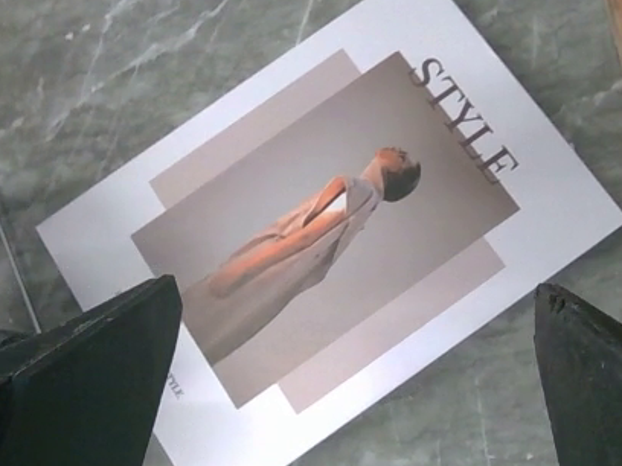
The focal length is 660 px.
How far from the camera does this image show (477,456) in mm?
312

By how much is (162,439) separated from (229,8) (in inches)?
8.87

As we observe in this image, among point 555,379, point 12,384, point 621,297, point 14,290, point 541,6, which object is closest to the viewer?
point 12,384

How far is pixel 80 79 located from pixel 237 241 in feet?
0.48

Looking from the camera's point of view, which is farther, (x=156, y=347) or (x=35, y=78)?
(x=35, y=78)

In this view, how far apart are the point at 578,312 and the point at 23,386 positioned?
91 millimetres

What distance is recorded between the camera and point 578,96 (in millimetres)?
328

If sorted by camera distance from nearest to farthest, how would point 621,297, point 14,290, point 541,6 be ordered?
1. point 621,297
2. point 541,6
3. point 14,290

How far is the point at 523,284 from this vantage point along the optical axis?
10.90 inches

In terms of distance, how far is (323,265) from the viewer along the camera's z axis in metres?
0.29

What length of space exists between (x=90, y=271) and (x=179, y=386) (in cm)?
6.7

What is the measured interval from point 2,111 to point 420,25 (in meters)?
0.23

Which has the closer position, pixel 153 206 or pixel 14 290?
pixel 153 206

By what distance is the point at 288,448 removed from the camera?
0.929 ft

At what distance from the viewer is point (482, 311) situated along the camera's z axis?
278mm

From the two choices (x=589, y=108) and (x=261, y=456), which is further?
(x=589, y=108)

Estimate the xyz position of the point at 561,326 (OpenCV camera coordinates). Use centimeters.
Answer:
(4.8, 1.8, 12.3)

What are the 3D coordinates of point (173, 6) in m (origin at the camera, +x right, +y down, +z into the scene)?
(-0.076, -0.126, 0.372)

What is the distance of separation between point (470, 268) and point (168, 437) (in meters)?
0.15

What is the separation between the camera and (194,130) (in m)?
0.31

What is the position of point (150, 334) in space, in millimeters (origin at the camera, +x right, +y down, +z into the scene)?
(-33, 21, 140)

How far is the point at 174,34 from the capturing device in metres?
0.37

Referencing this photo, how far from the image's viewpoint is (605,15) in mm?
331
